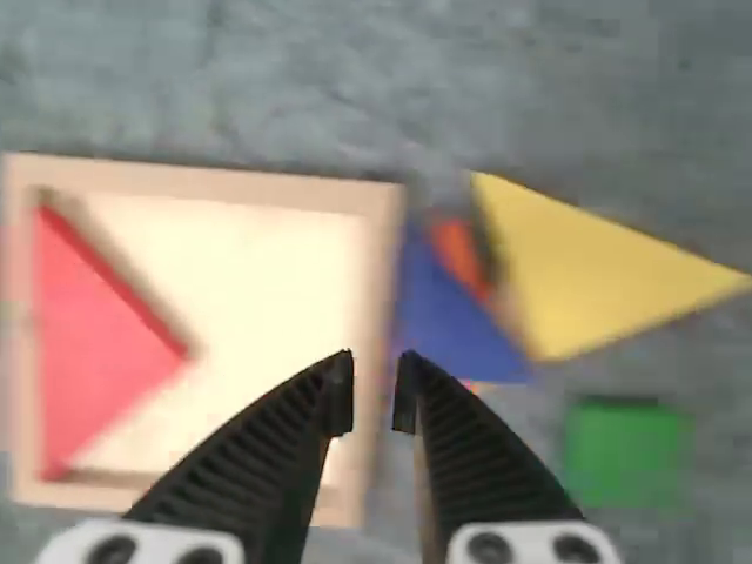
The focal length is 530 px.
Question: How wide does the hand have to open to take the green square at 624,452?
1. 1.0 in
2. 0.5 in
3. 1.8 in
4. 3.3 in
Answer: 3

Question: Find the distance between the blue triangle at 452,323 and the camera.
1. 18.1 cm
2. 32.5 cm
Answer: 1

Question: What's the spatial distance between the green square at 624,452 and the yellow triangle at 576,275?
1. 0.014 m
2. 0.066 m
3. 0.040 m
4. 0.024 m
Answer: 2

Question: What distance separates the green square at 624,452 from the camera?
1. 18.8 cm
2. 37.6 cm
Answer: 1

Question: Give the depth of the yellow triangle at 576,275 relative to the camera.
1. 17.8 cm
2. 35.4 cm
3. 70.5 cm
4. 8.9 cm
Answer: 1

